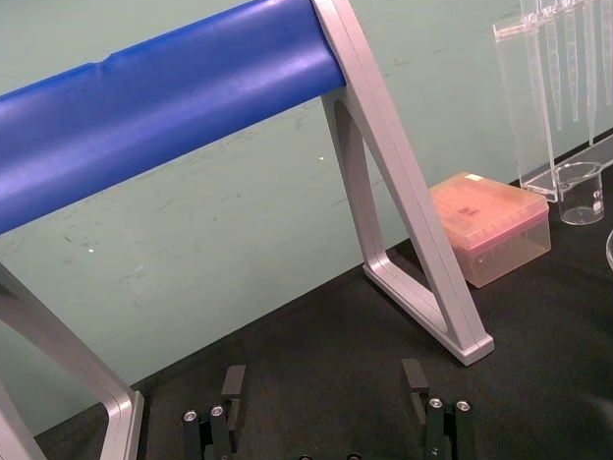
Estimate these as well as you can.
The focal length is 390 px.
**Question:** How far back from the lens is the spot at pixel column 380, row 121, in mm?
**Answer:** Close to 231 mm.

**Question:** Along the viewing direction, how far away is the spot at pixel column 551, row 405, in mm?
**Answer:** The spot at pixel column 551, row 405 sits about 219 mm away.

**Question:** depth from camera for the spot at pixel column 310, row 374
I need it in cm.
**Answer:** Maybe 31.9 cm.

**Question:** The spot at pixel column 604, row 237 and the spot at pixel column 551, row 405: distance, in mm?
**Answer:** 157 mm

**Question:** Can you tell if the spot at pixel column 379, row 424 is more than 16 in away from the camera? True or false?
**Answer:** false

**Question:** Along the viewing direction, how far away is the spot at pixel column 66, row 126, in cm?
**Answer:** 21.1 cm.

